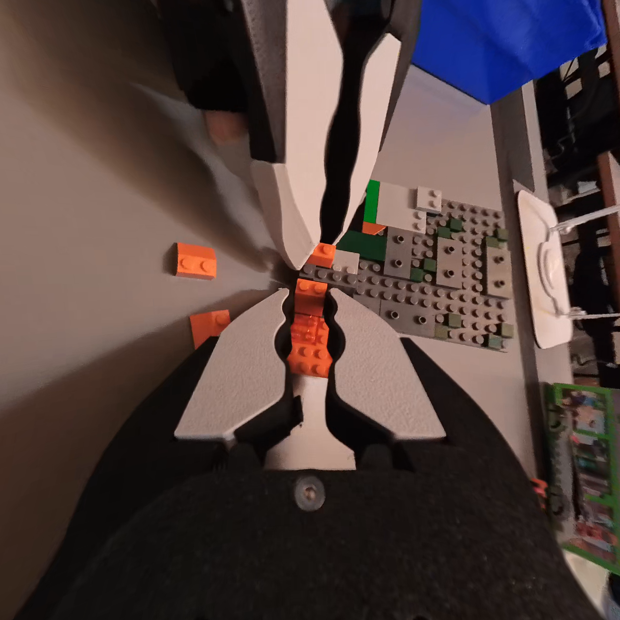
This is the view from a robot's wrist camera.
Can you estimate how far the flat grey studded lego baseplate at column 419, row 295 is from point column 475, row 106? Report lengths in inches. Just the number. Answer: 12.9
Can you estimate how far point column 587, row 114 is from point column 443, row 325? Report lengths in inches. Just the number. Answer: 72.5
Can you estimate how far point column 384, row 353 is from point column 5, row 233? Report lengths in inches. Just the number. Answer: 5.5
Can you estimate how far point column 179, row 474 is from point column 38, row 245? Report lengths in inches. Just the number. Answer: 4.0
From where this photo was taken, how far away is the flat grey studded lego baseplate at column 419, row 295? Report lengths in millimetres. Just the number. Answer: 154
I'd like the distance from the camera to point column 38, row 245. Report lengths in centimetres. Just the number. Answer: 9.6
